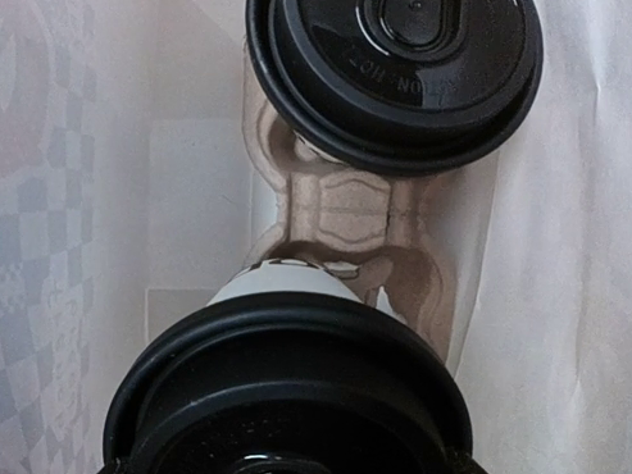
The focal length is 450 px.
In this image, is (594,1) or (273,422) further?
(594,1)

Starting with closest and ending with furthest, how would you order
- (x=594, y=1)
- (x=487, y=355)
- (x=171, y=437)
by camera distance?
(x=171, y=437)
(x=594, y=1)
(x=487, y=355)

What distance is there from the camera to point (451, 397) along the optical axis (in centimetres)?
9.3

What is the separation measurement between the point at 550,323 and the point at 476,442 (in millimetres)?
82

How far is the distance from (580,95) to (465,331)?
136mm

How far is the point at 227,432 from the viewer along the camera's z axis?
7.5 centimetres

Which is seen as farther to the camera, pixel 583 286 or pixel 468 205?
pixel 468 205

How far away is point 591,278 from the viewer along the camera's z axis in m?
0.19

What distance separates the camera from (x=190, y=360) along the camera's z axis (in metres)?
0.09

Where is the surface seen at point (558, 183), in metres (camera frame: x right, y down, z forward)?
(0.117, -0.026, 0.197)

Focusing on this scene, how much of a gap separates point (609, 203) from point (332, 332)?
0.17 metres

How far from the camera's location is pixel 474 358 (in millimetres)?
230

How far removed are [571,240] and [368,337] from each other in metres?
0.15

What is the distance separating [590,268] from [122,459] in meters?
0.20

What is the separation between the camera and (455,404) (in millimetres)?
94

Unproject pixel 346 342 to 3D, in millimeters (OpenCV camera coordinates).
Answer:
(6, 21, 89)

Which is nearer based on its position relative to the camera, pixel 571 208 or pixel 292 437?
pixel 292 437

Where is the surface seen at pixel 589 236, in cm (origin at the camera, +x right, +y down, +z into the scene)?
(12.9, -0.2, 18.8)

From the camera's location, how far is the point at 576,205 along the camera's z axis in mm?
192

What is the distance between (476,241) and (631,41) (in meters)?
0.13

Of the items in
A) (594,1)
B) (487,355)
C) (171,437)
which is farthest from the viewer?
(487,355)

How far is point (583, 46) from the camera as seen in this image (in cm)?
18.0

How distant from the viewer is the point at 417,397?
8.9cm
